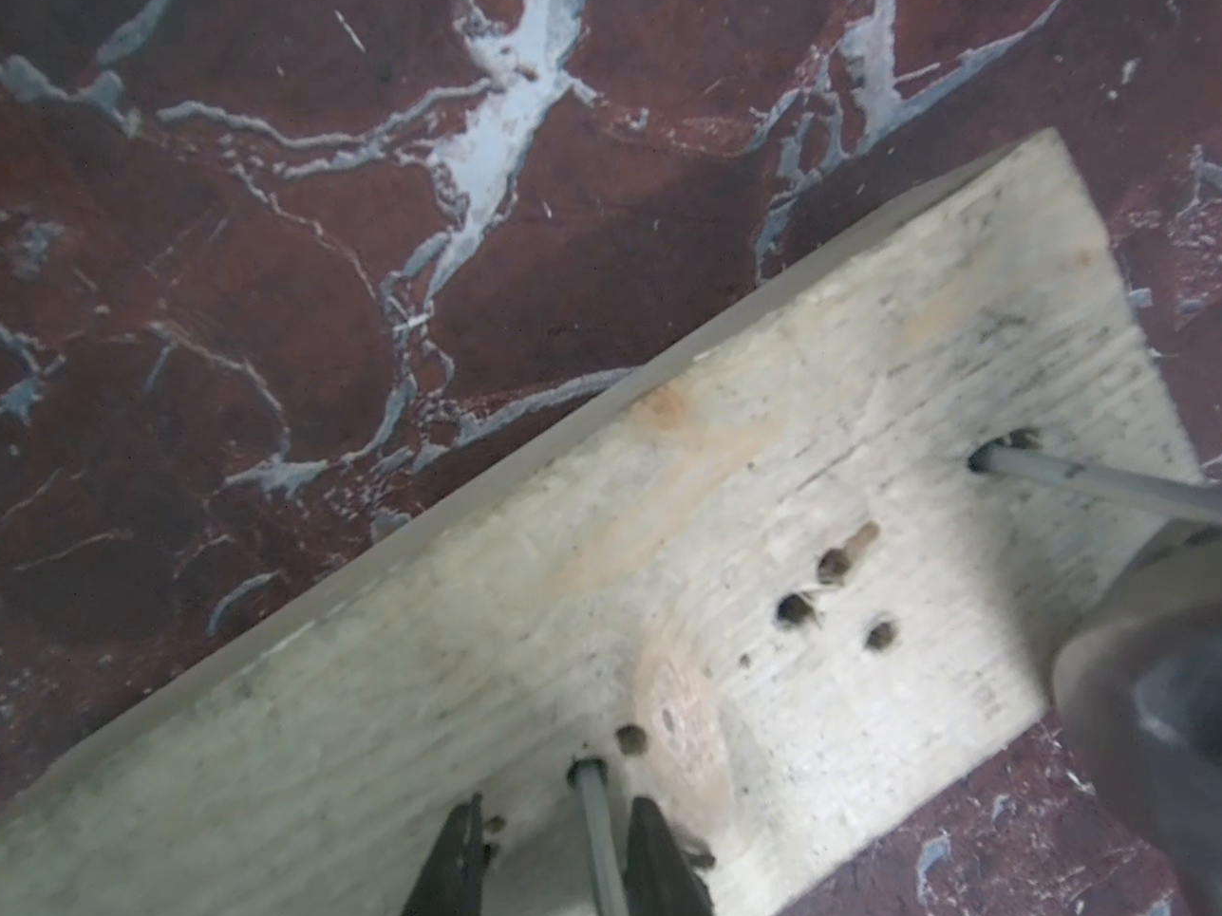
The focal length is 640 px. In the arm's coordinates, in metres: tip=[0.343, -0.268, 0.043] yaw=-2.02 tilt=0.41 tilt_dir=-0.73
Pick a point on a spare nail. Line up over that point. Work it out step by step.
Spare nail: at (603, 871)
Spot straight below the gripper: (548, 810)
Offset right in the picture: about 0.006 m
Offset up in the picture: about -0.001 m
Picture right, in the arm's axes = (cos(yaw), sin(yaw)) = (cos(-2.02), sin(-2.02)) = (-0.434, -0.901)
Picture up, in the arm's axes = (-sin(yaw), cos(yaw)) = (0.901, -0.434)
Move = offset right * picture right + offset up * picture up = 0.006 * (-0.434, -0.901) + (-0.001) * (0.901, -0.434) = (-0.004, -0.005) m
Goal = tip + move = (0.343, -0.268) + (-0.004, -0.005) = (0.339, -0.273) m
Distance to move = sqrt((-0.004)^2 + (-0.005)^2) = 0.006 m
Already lined up (within 0.02 m)? 0.006 < 0.02, so yes
